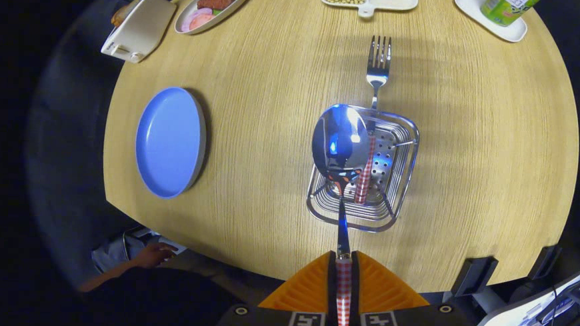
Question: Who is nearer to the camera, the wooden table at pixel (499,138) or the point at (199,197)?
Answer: The wooden table at pixel (499,138)

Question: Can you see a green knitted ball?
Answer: No

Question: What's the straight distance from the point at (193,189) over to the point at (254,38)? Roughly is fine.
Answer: 297 millimeters

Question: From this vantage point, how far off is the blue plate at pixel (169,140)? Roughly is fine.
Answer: 357 millimeters

